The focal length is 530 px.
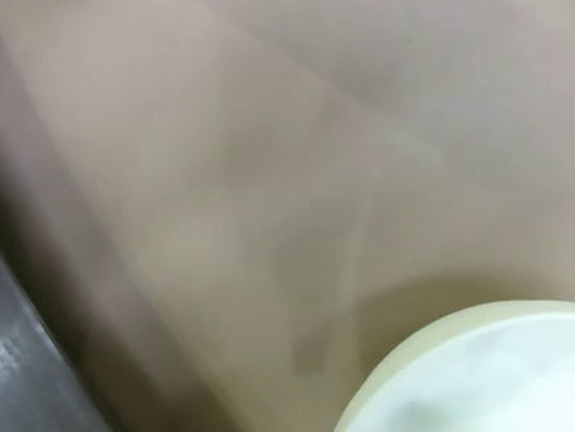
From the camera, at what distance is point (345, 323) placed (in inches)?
6.48

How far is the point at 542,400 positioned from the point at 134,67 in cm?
15.7

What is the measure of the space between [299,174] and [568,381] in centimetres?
10.3

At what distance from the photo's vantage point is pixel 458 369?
0.458ft

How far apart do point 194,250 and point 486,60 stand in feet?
0.351

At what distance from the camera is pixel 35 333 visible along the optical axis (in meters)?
0.154

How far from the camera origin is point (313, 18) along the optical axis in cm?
14.7

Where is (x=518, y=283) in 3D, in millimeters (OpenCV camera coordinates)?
(78, 22, 167)

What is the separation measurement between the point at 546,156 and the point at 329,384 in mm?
105

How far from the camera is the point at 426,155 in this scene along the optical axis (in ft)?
0.514

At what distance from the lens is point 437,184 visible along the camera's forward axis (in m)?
0.159

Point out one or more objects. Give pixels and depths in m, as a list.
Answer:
- bowl (537, 406): 0.142 m

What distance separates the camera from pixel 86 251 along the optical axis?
15.4cm

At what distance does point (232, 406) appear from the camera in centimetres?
16.7

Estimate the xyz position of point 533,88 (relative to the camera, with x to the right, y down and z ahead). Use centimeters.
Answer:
(7.8, -4.3, 15.5)
